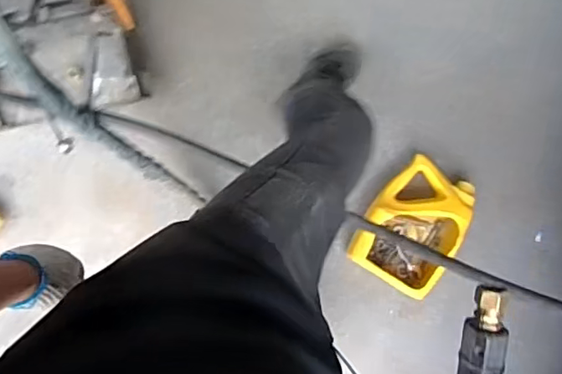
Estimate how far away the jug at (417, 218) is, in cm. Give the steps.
Opposite edges: (461, 178), (390, 286)
Actual size ~ 29.8 cm
Apparent size = sqrt((461 - 390)**2 + (286 - 178)**2) = 129 px
Focal length ~ 560 px
Distance = focal length * actual size / apparent size = 560 * 29.8 / 129 = 129.4 cm
